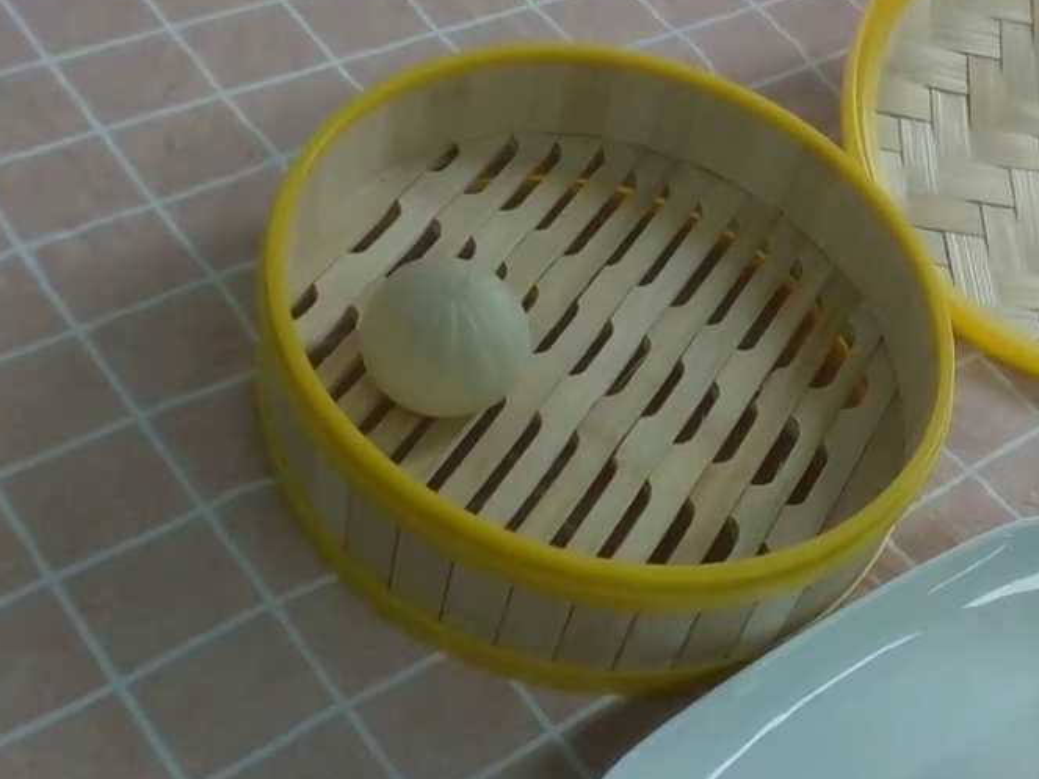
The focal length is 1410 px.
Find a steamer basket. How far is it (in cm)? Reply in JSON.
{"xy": [600, 533], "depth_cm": 41.5}
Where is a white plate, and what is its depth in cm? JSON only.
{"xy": [928, 702], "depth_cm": 44.4}
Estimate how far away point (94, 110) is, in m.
0.494
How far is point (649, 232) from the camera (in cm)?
49.4
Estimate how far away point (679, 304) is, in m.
0.484
